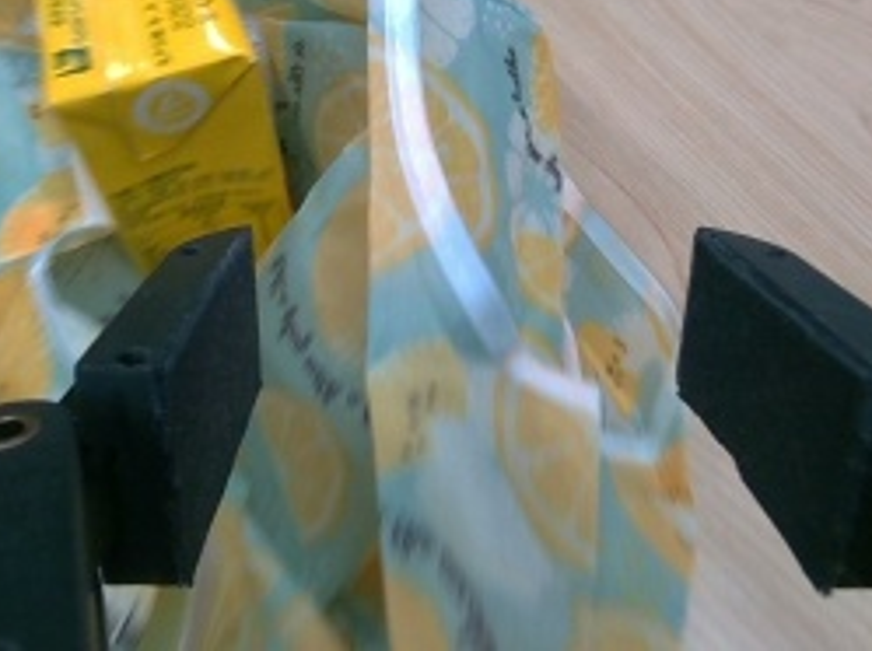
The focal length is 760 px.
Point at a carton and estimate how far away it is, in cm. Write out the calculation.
Position in the image: (152, 75)
Endpoints: (48, 102), (256, 56)
Apparent size = sqrt((256 - 48)^2 + (102 - 56)^2) = 213 px
Actual size: about 3.9 cm
Depth = focal length * actual size / apparent size = 760 * 3.9 / 213 = 13.9 cm
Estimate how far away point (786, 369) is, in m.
0.078
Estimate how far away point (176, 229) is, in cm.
18.1
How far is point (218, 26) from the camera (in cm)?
15.0
